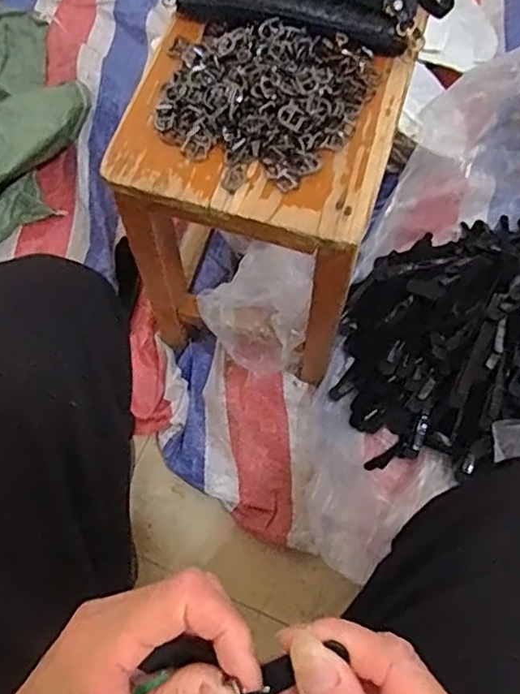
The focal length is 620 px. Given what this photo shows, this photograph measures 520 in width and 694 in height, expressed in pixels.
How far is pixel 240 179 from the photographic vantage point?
19.59 inches

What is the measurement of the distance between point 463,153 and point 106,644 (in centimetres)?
84.6

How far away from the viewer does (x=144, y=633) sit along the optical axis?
228 mm

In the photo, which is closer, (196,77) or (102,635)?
(102,635)

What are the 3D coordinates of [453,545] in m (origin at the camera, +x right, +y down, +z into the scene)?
(0.112, 0.116, 0.368)

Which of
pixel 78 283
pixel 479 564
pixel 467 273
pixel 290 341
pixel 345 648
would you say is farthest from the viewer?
pixel 467 273

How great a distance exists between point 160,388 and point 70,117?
431 mm

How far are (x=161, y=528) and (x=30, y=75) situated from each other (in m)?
0.764

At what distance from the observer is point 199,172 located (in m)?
0.500

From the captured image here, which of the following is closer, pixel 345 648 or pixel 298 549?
pixel 345 648

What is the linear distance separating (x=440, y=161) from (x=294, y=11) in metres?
0.395

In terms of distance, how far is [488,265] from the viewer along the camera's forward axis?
0.833m

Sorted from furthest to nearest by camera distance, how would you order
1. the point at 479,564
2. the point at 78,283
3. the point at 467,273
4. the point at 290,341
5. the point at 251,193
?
the point at 467,273, the point at 290,341, the point at 251,193, the point at 78,283, the point at 479,564

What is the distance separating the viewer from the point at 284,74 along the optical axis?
0.515 m

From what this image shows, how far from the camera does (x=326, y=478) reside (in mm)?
701

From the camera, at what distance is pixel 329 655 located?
0.225 m

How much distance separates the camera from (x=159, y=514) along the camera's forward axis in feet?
2.586

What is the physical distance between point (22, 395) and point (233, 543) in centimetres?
46.1

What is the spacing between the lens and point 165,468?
80.2 cm

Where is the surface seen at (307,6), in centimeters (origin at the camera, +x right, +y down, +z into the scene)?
(4.1, -29.5, 52.9)

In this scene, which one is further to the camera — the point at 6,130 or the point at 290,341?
the point at 6,130

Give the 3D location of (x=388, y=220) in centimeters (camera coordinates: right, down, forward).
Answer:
(17.8, -17.6, 86.3)

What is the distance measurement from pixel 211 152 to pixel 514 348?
0.455m
